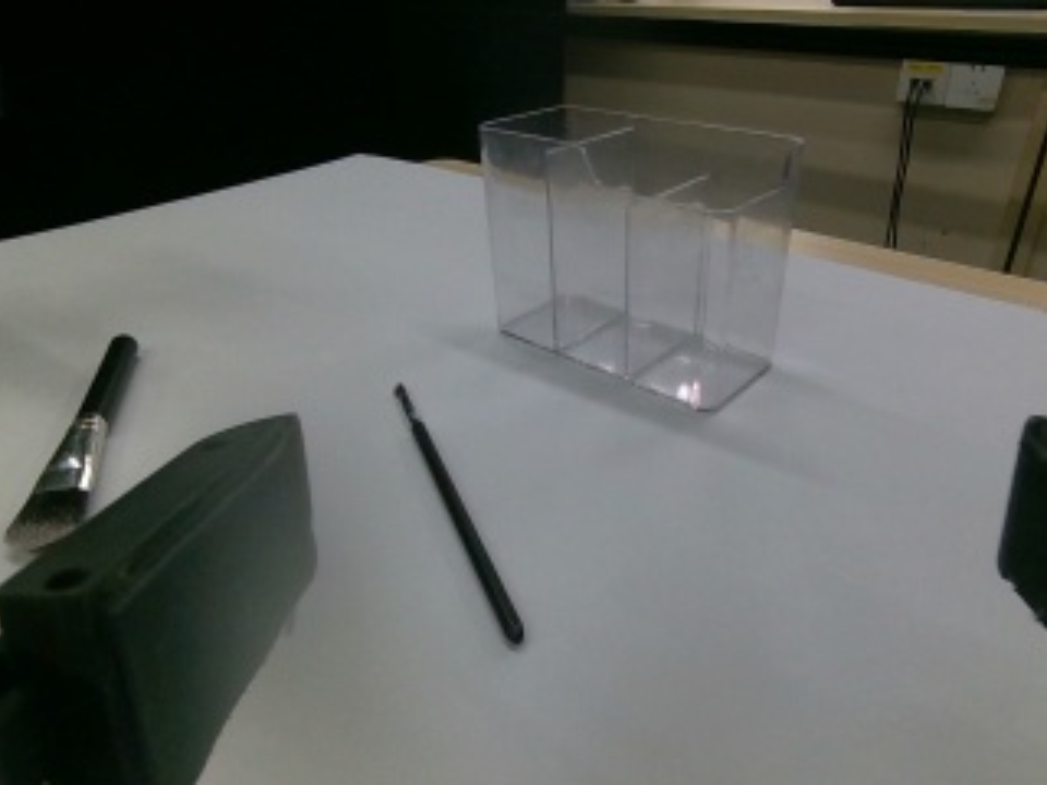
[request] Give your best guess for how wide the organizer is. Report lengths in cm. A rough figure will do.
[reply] 13 centimeters
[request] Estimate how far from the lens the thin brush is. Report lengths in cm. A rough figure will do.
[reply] 24 centimeters
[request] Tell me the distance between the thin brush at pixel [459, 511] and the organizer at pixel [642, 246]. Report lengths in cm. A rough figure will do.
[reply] 12 centimeters
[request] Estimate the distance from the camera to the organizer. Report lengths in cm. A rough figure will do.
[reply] 27 centimeters
